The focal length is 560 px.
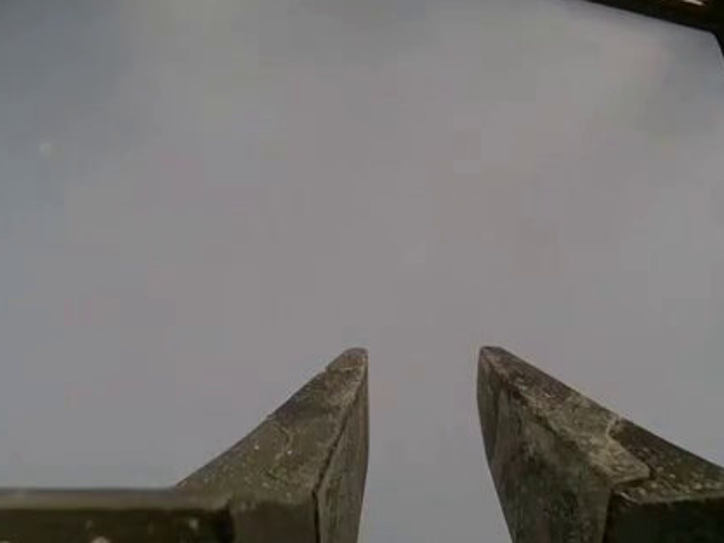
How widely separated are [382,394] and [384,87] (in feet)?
0.692

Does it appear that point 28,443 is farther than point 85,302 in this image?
No

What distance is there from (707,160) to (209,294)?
308 mm

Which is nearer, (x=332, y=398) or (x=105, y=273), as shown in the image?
(x=332, y=398)

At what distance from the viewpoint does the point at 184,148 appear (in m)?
0.286

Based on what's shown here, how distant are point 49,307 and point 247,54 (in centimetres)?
20.7

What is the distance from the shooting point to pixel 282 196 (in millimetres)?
272

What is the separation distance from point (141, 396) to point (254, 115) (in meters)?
0.173

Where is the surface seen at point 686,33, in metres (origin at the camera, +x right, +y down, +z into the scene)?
(0.276, -0.202, 0.472)

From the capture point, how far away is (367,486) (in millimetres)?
186

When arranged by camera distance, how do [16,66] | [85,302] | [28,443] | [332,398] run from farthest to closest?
[16,66] → [85,302] → [28,443] → [332,398]

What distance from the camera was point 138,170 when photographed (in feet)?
0.890

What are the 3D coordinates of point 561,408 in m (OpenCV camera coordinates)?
(0.028, 0.019, 0.077)

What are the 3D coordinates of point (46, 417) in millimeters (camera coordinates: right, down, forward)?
(-106, 49, 188)

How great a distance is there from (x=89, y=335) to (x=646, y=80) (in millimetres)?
397

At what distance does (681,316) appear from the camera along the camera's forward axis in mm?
252

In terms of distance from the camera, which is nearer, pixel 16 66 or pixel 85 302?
pixel 85 302

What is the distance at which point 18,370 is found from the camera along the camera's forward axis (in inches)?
7.77

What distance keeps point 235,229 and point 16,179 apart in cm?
10.3

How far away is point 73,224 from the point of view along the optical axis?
0.802 ft

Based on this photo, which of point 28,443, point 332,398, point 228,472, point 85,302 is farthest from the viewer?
point 85,302

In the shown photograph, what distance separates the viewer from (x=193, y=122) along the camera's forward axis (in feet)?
0.987

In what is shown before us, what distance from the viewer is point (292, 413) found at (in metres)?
0.076
